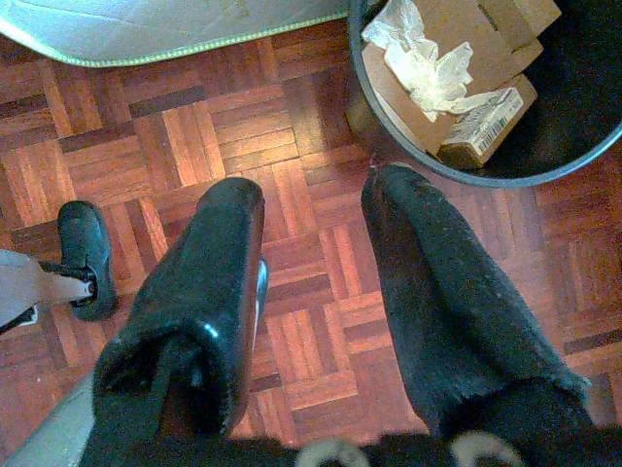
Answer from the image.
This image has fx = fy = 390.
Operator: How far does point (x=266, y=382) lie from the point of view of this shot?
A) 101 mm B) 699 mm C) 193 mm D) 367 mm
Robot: B)
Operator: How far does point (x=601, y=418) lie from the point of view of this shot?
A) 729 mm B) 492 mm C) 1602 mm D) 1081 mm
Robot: A)
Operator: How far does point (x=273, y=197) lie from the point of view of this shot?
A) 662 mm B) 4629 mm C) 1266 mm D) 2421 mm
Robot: A)
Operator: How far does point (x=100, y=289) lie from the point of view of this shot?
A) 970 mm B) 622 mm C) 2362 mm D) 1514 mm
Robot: B)
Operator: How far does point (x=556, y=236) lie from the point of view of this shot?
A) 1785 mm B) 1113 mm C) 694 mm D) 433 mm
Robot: C)
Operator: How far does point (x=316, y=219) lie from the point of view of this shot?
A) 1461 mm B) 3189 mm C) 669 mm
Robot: C)
